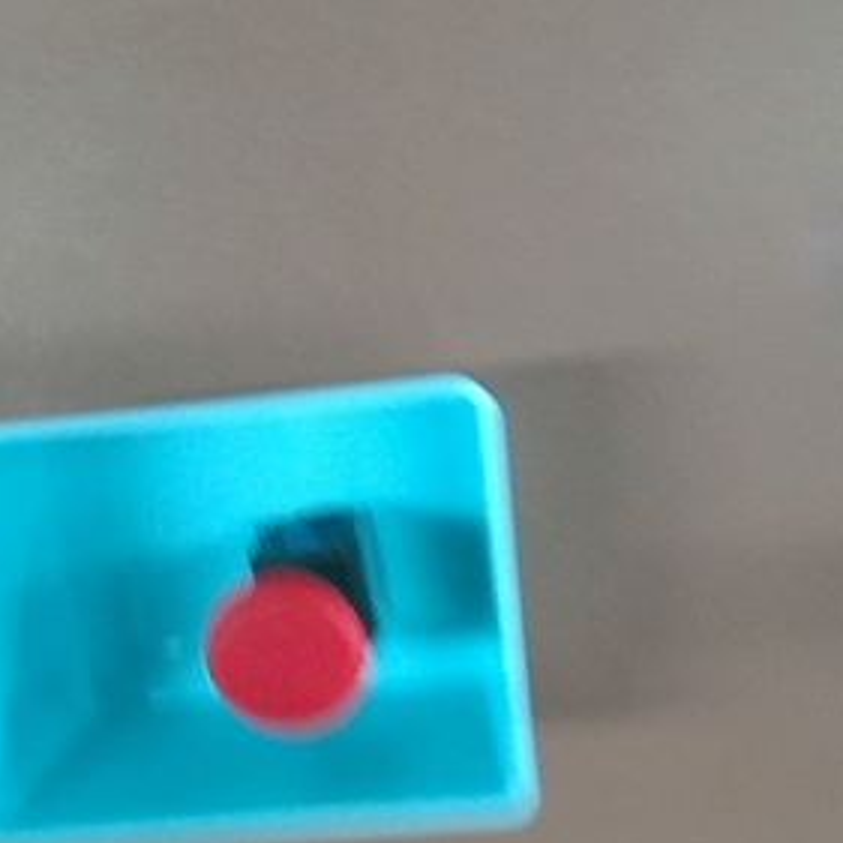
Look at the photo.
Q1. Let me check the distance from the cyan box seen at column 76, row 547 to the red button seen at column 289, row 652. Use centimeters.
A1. 10.1 centimeters

